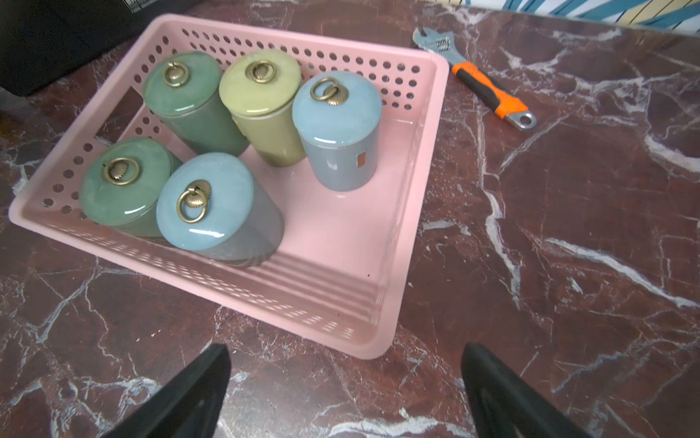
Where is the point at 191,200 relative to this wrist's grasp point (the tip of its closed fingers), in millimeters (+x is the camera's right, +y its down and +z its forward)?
(-115, -61, 90)

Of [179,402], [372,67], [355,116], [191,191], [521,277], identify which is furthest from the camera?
[372,67]

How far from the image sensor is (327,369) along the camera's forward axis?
0.227m

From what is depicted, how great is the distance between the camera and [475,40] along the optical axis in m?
0.352

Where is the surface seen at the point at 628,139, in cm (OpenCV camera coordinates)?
(32.7, -8.0, 28.1)

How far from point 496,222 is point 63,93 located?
64.1 centimetres

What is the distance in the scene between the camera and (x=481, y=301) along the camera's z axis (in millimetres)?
236

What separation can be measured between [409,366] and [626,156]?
0.323 metres

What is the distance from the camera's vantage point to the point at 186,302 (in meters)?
0.258

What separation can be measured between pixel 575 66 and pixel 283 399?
19.80 inches

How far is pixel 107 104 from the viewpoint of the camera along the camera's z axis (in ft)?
0.847

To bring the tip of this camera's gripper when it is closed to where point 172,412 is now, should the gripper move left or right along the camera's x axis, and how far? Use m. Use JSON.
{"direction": "left", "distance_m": 0.047}

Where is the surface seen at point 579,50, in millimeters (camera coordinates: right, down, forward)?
(319, -208, 331)

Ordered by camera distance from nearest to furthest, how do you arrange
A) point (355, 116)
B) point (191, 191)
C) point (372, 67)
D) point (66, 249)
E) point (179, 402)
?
point (179, 402), point (191, 191), point (355, 116), point (372, 67), point (66, 249)

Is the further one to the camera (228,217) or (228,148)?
(228,148)

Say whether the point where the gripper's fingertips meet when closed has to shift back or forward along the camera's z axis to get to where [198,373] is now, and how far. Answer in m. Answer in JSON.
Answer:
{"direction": "back", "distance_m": 0.018}

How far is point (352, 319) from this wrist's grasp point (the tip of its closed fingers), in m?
0.149

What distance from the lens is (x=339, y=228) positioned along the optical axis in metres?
0.270

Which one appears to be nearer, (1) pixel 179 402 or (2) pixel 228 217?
(1) pixel 179 402

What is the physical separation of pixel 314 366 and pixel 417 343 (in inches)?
3.84

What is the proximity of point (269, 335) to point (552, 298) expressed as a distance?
0.272 m

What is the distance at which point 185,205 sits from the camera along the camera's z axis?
186mm

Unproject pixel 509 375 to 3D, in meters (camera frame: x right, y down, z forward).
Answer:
(0.050, 0.045, 0.074)

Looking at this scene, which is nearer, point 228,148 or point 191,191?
point 191,191

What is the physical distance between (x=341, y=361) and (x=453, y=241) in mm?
158

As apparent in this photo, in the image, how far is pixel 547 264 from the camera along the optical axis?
0.797 feet

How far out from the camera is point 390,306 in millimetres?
163
